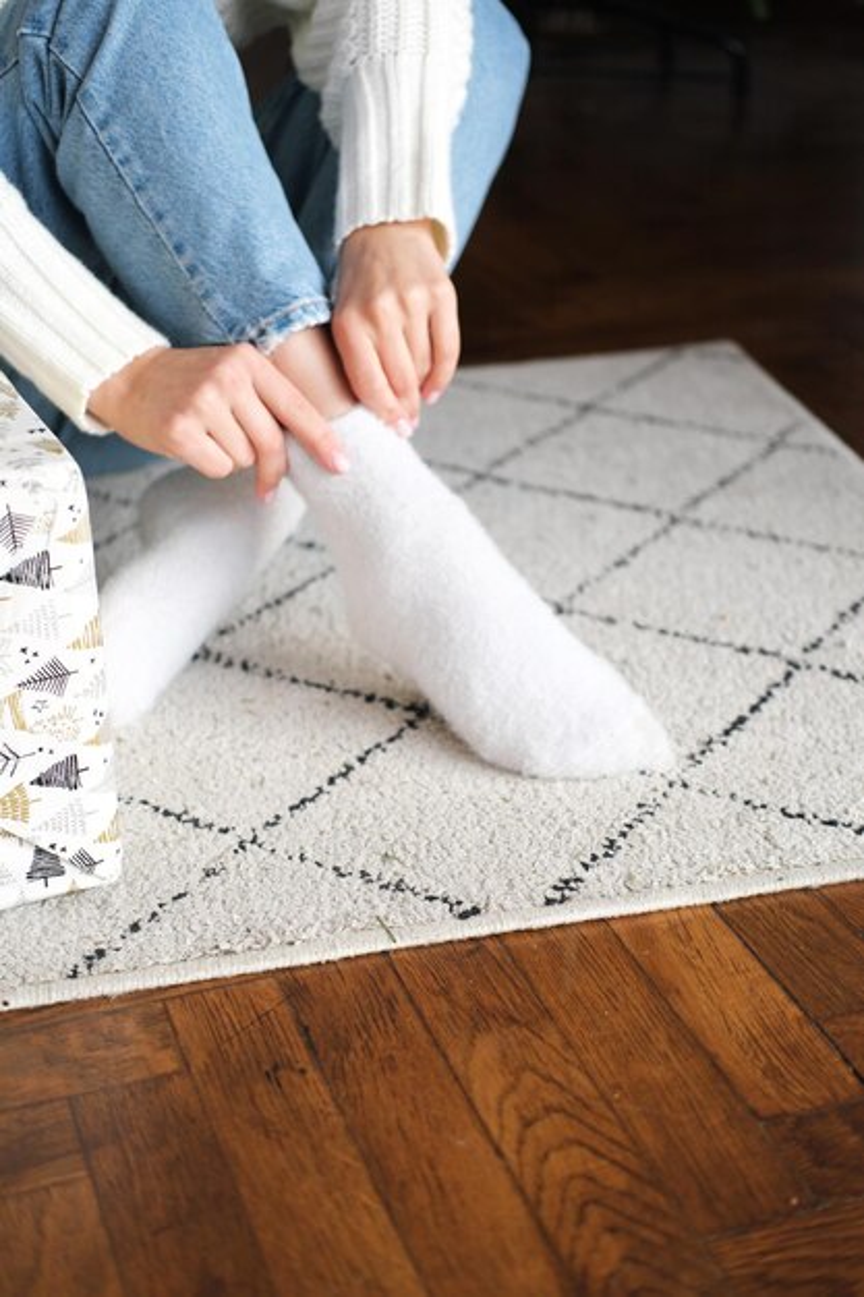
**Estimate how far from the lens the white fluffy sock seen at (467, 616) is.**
around 147cm

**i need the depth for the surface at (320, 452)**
around 145cm

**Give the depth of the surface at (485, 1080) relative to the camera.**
around 128cm

